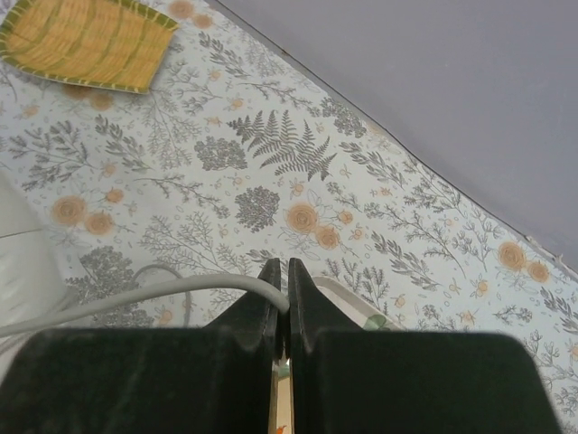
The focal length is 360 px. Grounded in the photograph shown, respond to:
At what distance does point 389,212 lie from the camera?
481 millimetres

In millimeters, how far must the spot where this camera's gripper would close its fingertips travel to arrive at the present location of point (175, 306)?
303

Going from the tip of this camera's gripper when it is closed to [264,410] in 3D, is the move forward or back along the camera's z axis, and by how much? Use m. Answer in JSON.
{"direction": "back", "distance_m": 0.085}

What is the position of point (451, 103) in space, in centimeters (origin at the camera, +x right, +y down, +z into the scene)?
(19.9, -14.4, 43.4)

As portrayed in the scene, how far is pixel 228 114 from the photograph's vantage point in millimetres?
501

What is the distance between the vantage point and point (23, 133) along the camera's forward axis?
0.46m

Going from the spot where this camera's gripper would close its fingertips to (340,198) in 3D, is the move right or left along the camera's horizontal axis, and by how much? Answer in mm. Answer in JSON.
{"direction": "right", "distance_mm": 70}

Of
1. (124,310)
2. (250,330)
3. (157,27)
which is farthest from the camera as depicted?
(157,27)

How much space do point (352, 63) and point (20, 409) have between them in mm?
532

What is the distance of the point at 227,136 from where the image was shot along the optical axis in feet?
1.60

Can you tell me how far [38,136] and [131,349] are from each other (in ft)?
1.78

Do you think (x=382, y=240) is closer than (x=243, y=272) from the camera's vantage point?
No

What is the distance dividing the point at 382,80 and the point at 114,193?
0.38 metres

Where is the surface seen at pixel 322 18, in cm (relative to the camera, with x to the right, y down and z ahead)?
(4.5, -27.1, 47.3)

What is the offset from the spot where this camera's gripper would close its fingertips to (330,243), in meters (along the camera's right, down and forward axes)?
(0.055, 0.010, 0.307)

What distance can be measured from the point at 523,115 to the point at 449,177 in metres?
0.14

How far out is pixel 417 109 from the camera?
0.47 meters

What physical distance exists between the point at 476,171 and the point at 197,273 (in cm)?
39.3

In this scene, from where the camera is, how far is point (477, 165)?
0.47 metres

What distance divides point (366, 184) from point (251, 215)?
164mm

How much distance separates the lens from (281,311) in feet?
0.30

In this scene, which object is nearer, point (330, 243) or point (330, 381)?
point (330, 381)

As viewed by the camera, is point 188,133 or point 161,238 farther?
point 188,133

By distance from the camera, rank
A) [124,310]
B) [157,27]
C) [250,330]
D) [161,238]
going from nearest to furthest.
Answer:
[250,330], [124,310], [161,238], [157,27]

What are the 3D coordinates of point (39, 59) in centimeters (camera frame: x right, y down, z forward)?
(-34.0, -21.9, 47.6)

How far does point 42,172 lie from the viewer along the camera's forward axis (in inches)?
17.44

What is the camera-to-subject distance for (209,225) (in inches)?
17.55
